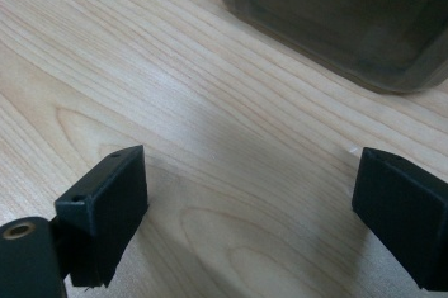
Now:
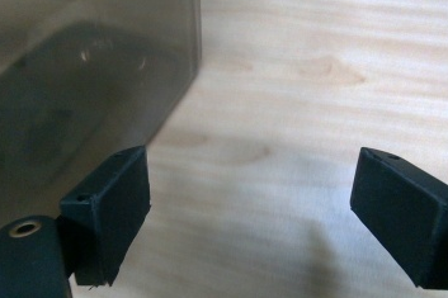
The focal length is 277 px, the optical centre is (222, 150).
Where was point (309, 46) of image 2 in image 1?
out of view
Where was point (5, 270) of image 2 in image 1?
on the gripper
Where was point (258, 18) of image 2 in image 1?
out of view
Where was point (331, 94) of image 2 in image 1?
out of view
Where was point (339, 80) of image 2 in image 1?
out of view
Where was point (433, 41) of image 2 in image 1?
out of view
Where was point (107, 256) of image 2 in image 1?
on the gripper
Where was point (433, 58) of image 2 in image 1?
out of view
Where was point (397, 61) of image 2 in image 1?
out of view
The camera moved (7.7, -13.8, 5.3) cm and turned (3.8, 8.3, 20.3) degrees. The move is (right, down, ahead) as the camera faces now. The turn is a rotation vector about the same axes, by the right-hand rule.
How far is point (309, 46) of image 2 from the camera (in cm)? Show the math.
In image 1: out of view, so can't triangulate
Depth by eye ≈ 18.0 cm
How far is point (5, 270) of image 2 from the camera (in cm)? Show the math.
In image 1: it moves with the camera, so can't triangulate
Depth by eye ≈ 5.0 cm
